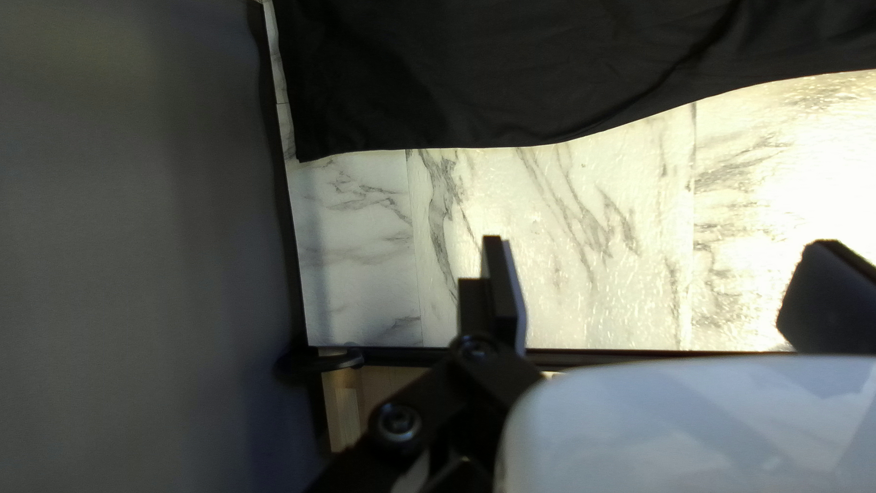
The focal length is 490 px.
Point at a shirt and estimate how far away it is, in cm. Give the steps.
Location: (547, 69)
Edge pixels: (287, 80), (775, 80)
Apparent span = 775 − 287 = 488 px
Real span ≈ 51.4 cm
Distance from the camera = focal length × real span ÷ apparent span = 490 × 51.4 ÷ 488 = 51.6 cm
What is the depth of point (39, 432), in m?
0.357
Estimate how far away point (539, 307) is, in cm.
57.2
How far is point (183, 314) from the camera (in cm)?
48.6
